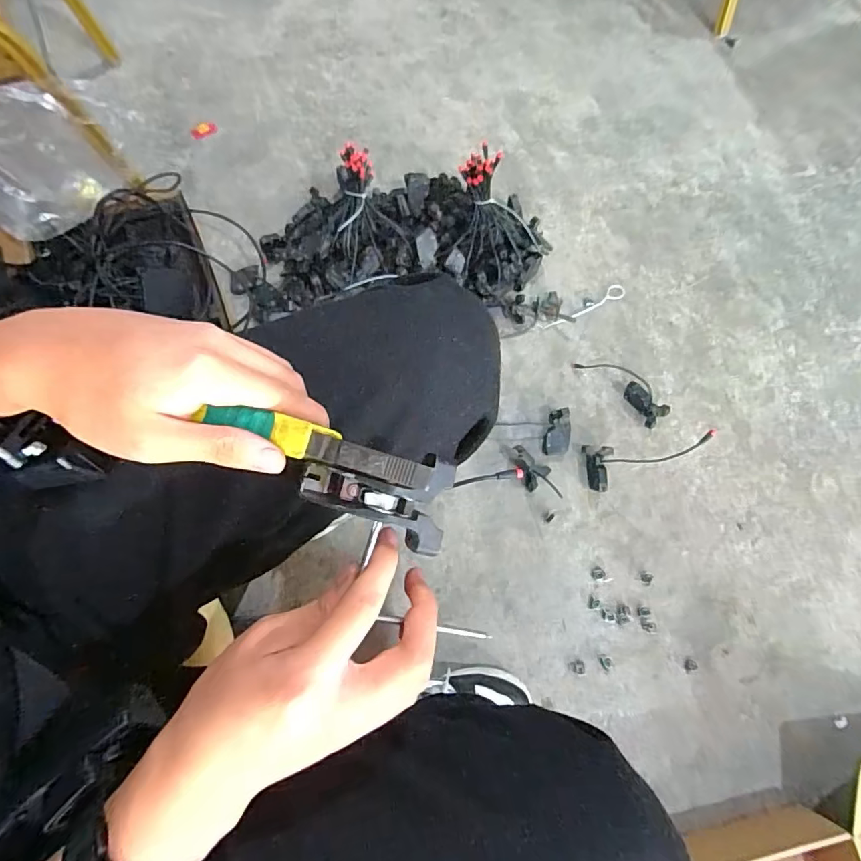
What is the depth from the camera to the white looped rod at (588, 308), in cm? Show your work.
Opposite edges: (539, 327), (624, 288)
Actual size across the view ≈ 17.5 cm
Size in pixels = √((624 − 539)² + (327 − 288)²) = 94 px
Focal length ≈ 490 px
Distance = focal length × actual size / size in pixels = 490 × 17.5 / 94 = 91.2 cm
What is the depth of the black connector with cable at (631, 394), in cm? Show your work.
Opposite edges: (574, 363), (654, 428)
Actual size across the view ≈ 17.9 cm
Size in pixels = √((654 − 574)² + (428 − 363)²) = 103 px
Distance = focal length × actual size / size in pixels = 490 × 17.9 / 103 = 85.2 cm
